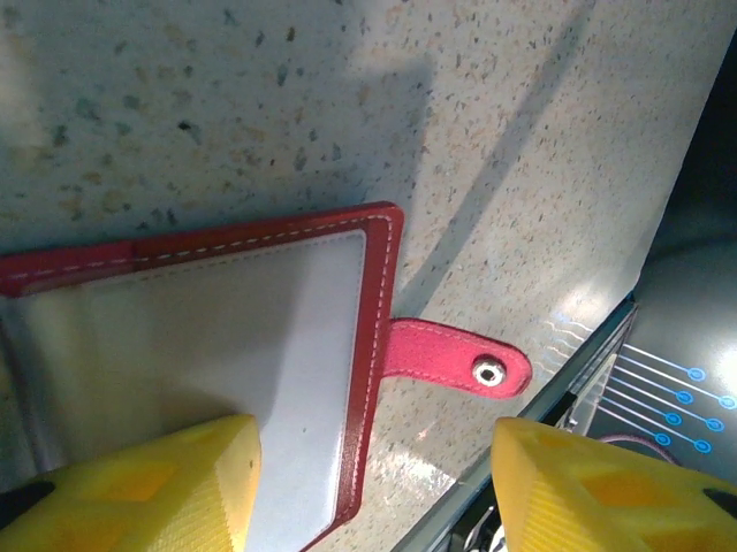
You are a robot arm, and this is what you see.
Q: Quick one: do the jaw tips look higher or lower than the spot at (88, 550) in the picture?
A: The jaw tips are higher in the picture.
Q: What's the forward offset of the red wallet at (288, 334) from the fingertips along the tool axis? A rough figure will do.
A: About 1 centimetre, forward only.
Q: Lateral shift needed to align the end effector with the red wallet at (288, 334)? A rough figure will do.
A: Looks like 2 centimetres left.
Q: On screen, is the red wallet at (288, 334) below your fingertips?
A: No.
